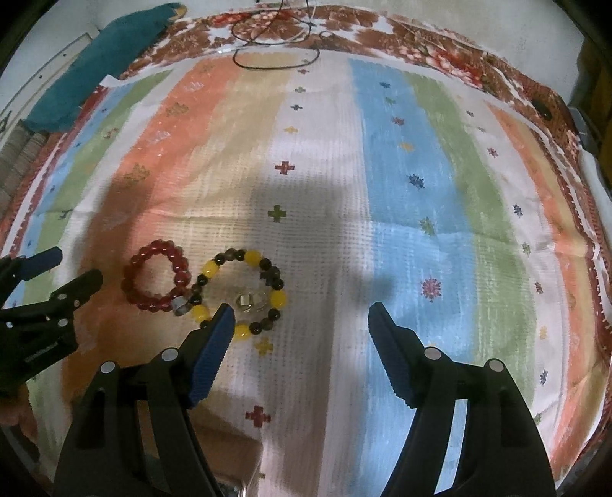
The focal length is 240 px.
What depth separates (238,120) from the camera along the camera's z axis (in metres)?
0.26

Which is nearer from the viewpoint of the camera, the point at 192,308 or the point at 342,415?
the point at 342,415

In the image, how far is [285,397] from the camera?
0.15 meters

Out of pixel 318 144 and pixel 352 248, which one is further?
pixel 318 144

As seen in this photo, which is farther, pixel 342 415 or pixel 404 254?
pixel 404 254

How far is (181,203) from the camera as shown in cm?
21.3

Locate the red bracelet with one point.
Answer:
(157, 276)

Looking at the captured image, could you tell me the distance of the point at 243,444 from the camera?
0.435 ft

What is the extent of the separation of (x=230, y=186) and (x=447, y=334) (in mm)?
245

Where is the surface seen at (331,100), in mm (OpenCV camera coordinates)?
(36, -210, 281)

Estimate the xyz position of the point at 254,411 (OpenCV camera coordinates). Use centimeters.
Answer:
(-3.8, 12.2, 14.5)

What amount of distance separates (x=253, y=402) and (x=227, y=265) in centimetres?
11.3

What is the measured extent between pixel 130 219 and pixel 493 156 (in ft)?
1.69

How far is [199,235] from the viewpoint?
20.0 cm

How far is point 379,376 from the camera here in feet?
0.51

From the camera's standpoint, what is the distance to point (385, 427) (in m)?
0.14

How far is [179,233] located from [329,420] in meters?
0.21

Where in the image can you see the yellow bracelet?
(241,293)

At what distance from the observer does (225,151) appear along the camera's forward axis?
0.785 feet

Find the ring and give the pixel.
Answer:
(180, 306)
